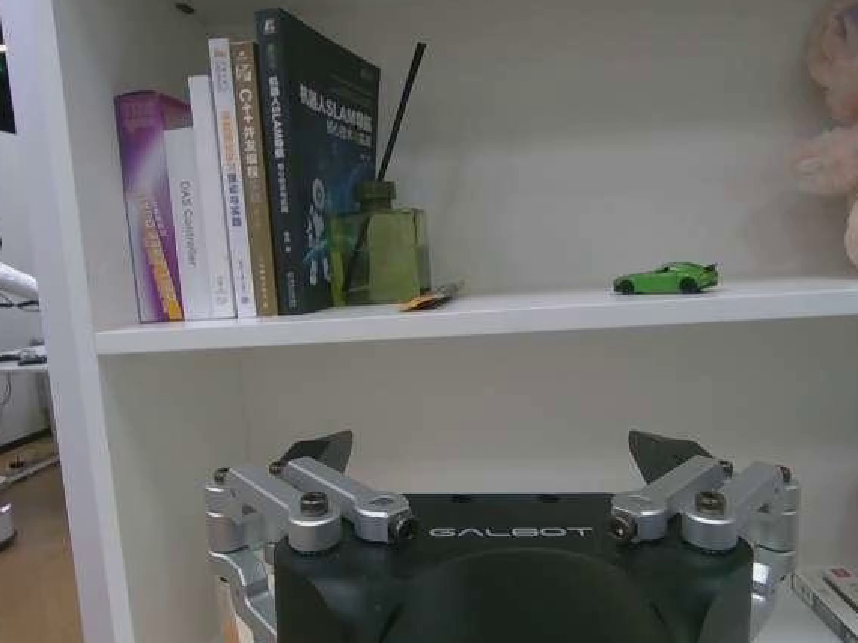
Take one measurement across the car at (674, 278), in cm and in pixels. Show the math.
Actual size: about 7.8 cm
Edge pixels: (617, 278), (718, 278)
Apparent size = 718 - 617 = 101 px
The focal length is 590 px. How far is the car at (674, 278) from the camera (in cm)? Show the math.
Depth = focal length * actual size / apparent size = 590 * 7.8 / 101 = 45.6 cm
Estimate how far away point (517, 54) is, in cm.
65.2
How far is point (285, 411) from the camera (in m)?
0.72
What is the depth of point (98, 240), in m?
0.49
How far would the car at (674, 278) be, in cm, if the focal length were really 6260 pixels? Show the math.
Depth = focal length * actual size / apparent size = 6260 * 7.8 / 101 = 483.4 cm
